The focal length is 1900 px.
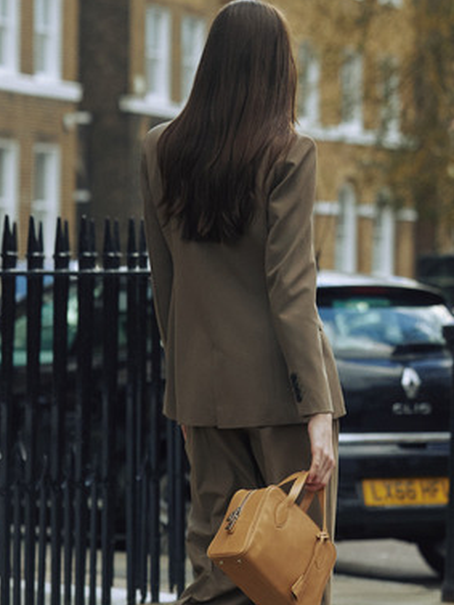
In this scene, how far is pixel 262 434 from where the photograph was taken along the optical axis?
15.0 ft

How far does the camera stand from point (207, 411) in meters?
4.61

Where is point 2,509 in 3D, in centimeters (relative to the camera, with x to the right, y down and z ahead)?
(-79, 73, 667)

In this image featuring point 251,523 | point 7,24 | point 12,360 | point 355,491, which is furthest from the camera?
point 7,24

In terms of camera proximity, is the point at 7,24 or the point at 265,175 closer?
the point at 265,175

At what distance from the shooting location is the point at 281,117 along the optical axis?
4609 millimetres

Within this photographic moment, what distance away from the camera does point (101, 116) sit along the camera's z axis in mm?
44449

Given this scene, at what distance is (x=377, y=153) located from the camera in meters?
26.7

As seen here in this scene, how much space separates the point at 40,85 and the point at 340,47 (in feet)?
56.7

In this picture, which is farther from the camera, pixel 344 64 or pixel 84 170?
pixel 84 170

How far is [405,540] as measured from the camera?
398 inches

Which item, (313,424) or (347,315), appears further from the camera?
(347,315)

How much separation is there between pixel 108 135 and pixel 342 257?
10.7 metres

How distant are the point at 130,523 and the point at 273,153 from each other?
9.95 feet

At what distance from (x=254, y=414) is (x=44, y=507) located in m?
2.44

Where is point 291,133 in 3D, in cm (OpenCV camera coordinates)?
(15, -40, 458)

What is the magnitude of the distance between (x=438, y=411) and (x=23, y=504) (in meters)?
3.72

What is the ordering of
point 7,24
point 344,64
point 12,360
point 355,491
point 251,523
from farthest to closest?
point 7,24 > point 344,64 > point 355,491 > point 12,360 > point 251,523

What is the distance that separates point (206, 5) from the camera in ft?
157

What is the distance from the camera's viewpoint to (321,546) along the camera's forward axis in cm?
442

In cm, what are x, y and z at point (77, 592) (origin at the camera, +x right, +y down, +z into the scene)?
(-56, 108, 704)

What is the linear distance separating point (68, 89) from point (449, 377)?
109 feet

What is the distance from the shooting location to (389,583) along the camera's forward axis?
9.79 m
